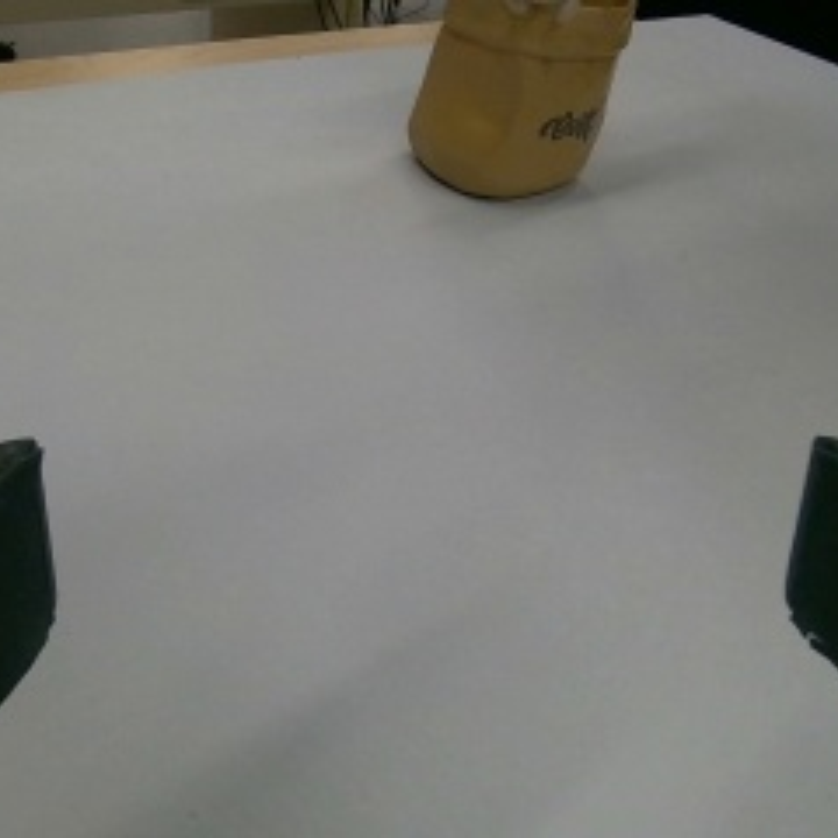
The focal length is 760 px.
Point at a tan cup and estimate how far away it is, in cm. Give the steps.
Pixel: (518, 96)
Opposite edges: (432, 60), (601, 114)
Size in pixels = √((601 - 432)² + (114 - 60)²) = 177 px
Actual size ≈ 7.5 cm
Distance from the camera = focal length × actual size / size in pixels = 760 × 7.5 / 177 = 32.2 cm
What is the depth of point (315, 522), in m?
0.188
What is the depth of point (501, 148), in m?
0.310
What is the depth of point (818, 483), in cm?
8.4
